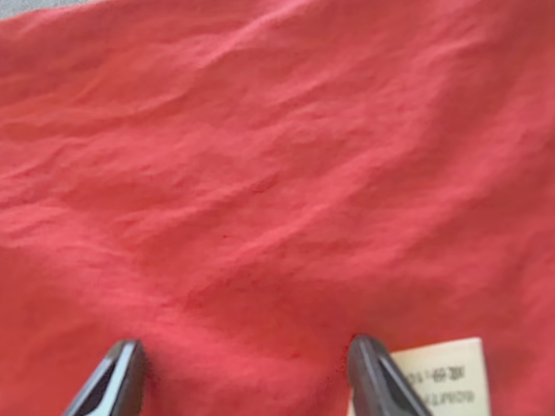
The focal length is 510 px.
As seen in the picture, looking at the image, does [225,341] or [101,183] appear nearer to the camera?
[225,341]

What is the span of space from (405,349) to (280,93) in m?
0.082

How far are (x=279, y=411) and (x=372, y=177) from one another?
2.40 inches

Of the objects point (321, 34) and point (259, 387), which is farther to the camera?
point (321, 34)

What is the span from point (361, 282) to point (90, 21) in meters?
0.128

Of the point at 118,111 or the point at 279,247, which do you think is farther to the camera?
the point at 118,111

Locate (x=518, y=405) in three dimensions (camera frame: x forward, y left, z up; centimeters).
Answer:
(9.2, -4.5, -3.6)

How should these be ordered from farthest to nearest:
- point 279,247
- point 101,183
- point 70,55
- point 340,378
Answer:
point 70,55 > point 101,183 > point 279,247 > point 340,378

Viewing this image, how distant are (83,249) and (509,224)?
10.2cm

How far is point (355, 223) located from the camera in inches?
4.80

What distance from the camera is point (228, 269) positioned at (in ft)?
0.390

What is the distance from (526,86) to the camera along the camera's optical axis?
0.135 m

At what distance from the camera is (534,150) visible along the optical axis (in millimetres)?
124

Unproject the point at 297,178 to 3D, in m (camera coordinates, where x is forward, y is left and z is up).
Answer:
(0.133, -0.005, 0.007)

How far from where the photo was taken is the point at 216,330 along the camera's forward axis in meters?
0.110

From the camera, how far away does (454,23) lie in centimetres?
15.2

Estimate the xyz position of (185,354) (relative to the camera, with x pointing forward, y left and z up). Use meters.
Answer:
(0.106, 0.020, -0.032)

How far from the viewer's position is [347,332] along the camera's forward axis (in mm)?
105

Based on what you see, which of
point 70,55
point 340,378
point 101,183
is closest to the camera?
point 340,378

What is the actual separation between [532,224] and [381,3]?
0.080 m

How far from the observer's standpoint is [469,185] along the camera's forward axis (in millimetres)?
123

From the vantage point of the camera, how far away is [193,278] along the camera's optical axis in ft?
0.395

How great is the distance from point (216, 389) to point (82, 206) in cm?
6.9
